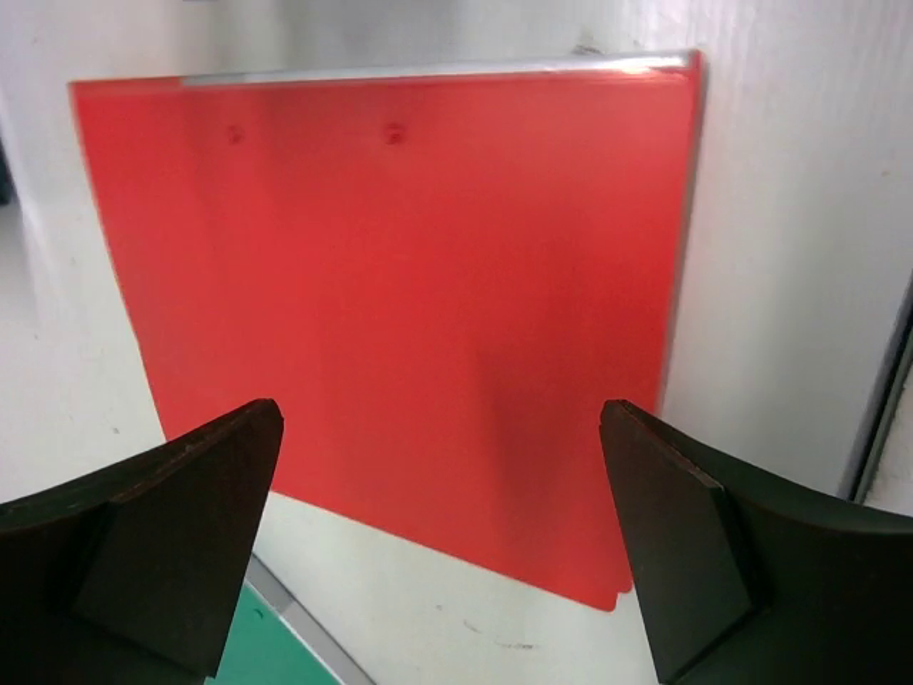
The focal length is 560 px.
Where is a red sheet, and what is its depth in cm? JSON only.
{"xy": [430, 263], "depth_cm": 24.3}
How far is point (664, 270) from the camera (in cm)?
20.2
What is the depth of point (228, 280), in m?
0.302
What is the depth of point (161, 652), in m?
0.092
